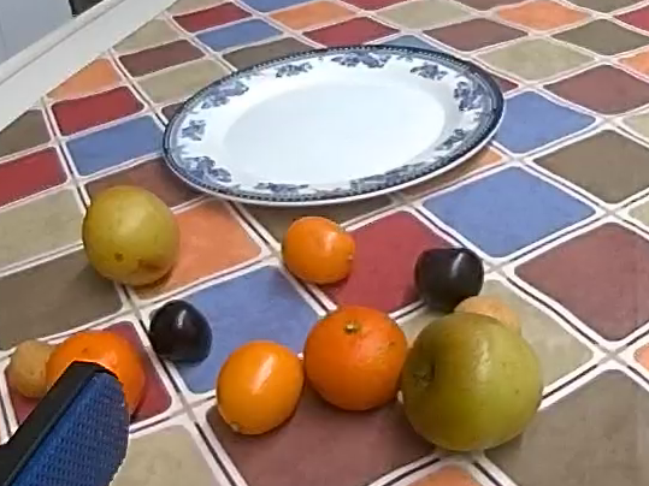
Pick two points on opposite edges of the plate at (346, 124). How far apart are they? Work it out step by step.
Actual size ≈ 21.4 cm
Opposite edges: (164, 147), (502, 104)
Size in the image = √((502 − 164)² + (147 − 104)²) = 341 px
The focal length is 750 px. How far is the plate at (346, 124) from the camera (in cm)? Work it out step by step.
Depth = focal length × actual size ÷ size in the image = 750 × 21.4 ÷ 341 = 47.1 cm
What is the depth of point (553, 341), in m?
0.298
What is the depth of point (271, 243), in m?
0.371
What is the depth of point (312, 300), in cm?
33.0
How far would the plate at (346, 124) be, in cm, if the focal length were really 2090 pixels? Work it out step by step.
Depth = focal length × actual size ÷ size in the image = 2090 × 21.4 ÷ 341 = 131.2 cm
